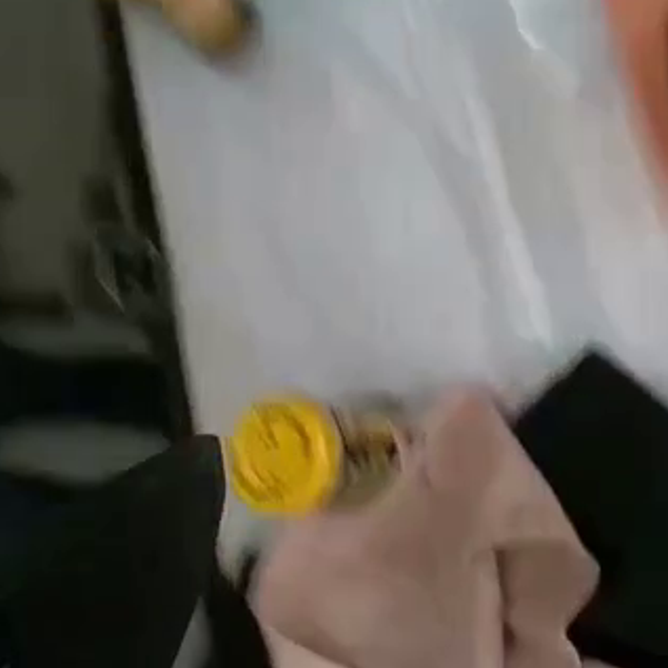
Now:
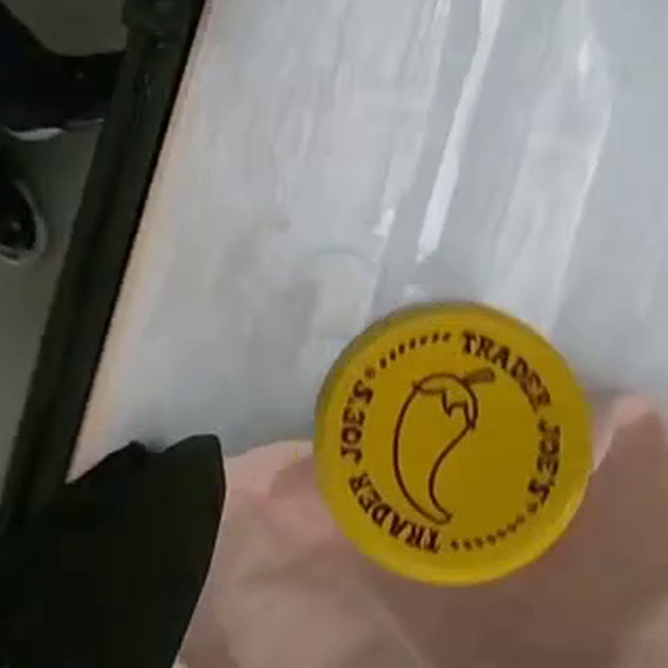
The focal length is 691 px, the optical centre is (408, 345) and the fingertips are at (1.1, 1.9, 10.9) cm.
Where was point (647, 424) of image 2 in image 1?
[467, 404]
